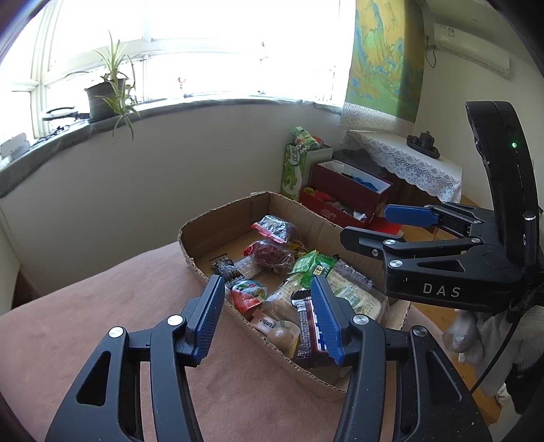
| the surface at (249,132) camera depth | 709 millimeters. |
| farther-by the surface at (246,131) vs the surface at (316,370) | 531 millimeters. |
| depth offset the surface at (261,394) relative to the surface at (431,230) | -694 millimeters. |
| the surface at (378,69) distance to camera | 876 millimeters. |
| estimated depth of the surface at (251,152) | 762 millimeters. |
